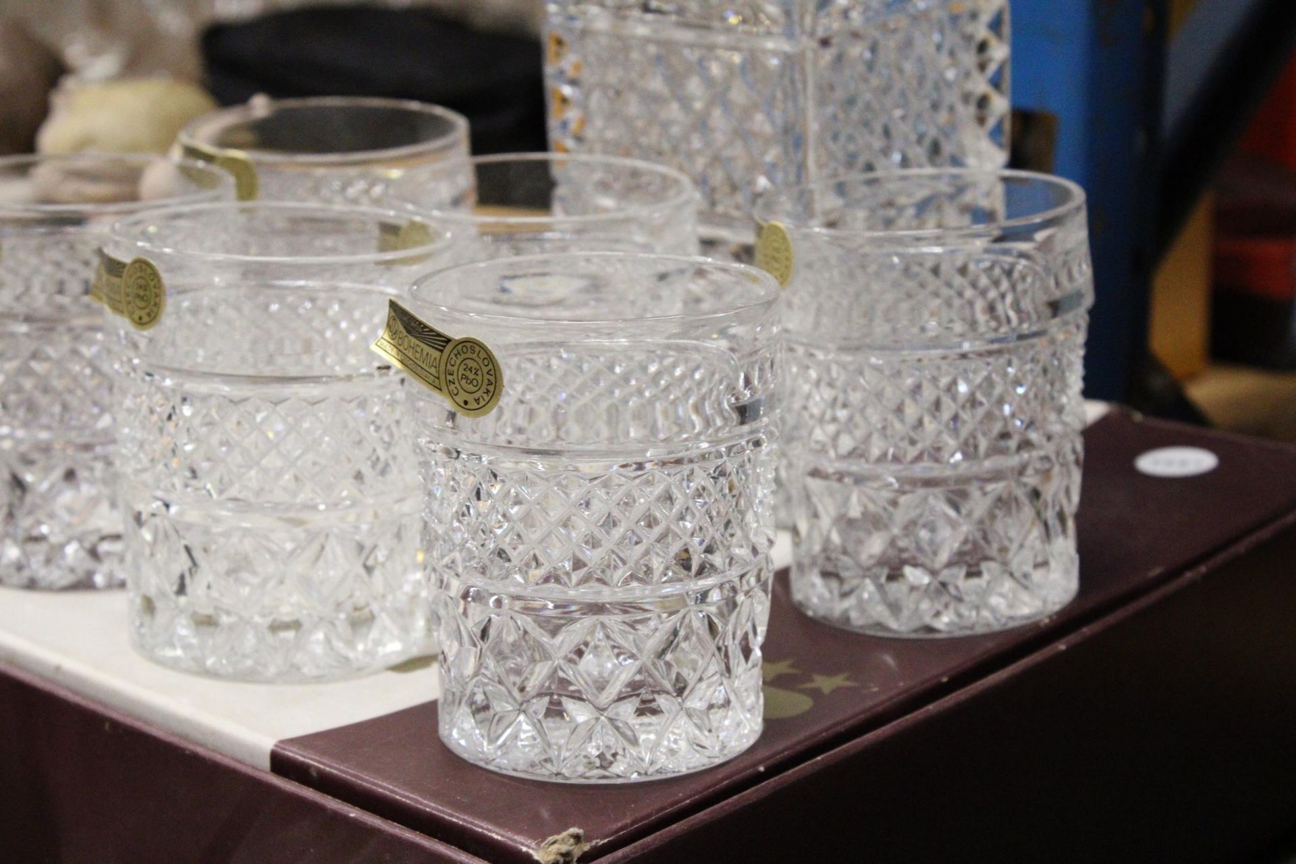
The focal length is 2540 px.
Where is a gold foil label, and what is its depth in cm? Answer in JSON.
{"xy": [442, 362], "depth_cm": 51.4}
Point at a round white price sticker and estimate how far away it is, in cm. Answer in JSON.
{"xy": [1177, 462], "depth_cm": 71.3}
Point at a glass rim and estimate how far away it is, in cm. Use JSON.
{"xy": [573, 256], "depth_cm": 56.1}
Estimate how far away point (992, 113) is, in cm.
67.2
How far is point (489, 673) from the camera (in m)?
0.526
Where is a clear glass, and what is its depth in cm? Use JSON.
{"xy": [603, 513], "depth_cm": 51.1}
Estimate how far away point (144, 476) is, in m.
0.587
